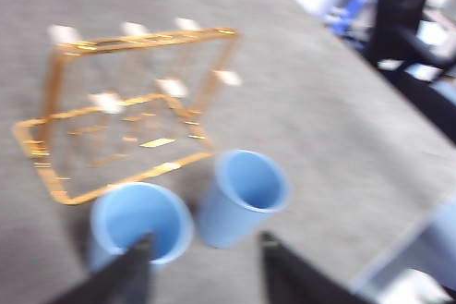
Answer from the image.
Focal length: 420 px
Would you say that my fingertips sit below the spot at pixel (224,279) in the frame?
no
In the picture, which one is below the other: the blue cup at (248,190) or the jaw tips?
the jaw tips
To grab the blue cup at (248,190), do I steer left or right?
right
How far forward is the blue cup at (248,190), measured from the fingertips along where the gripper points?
34.7 cm
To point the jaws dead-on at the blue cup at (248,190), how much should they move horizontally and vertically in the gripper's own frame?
right 5.0 cm, down 13.9 cm
